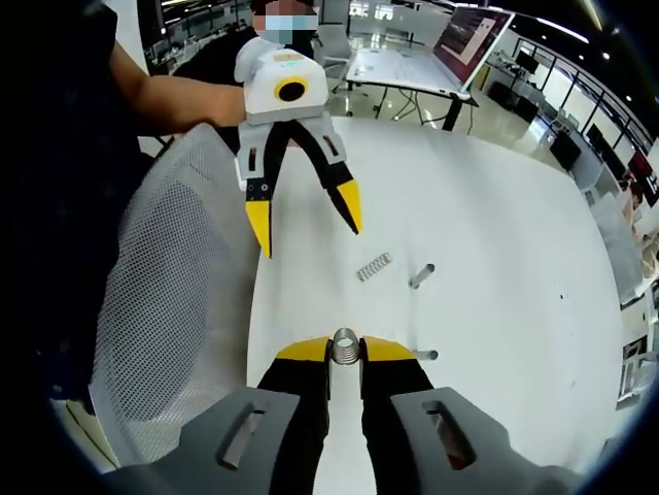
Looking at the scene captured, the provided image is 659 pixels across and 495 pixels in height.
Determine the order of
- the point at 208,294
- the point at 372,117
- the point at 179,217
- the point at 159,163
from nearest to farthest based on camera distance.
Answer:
the point at 159,163 < the point at 179,217 < the point at 208,294 < the point at 372,117

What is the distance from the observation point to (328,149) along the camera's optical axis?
19.5 centimetres

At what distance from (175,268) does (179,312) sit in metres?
0.05

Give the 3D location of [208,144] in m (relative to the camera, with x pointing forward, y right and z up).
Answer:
(0.221, -0.164, 0.123)

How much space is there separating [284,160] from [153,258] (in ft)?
0.98

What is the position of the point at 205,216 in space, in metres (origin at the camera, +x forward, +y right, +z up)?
(0.237, -0.166, 0.033)

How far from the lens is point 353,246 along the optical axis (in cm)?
30.4

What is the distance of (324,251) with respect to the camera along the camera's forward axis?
29.8cm

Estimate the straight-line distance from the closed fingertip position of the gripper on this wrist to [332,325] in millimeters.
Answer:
130

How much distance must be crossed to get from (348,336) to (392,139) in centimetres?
45.0

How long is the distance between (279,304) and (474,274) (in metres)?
0.29

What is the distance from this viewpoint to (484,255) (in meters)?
0.31

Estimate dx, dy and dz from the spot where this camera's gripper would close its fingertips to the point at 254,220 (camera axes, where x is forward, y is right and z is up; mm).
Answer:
(43, -72, 80)

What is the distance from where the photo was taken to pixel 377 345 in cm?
9.6

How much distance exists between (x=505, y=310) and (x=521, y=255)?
13.4 centimetres

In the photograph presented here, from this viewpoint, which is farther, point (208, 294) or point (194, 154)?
point (208, 294)

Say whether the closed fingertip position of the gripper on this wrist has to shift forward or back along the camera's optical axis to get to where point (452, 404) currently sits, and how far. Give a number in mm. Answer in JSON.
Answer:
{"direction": "back", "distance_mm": 81}

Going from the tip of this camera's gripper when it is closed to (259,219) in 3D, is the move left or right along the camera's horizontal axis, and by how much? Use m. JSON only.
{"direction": "left", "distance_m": 0.067}

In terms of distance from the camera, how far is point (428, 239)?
1.037ft

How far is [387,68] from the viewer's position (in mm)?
371

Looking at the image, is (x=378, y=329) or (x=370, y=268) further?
(x=370, y=268)

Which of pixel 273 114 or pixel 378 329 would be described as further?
pixel 378 329

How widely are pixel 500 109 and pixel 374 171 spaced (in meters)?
4.82

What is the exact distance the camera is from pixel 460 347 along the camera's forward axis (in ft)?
0.77

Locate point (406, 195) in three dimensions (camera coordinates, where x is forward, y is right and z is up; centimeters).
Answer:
(35.9, 11.8, 8.1)

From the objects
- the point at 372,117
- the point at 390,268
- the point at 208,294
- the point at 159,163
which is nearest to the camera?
the point at 159,163

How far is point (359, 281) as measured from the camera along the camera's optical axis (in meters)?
0.28
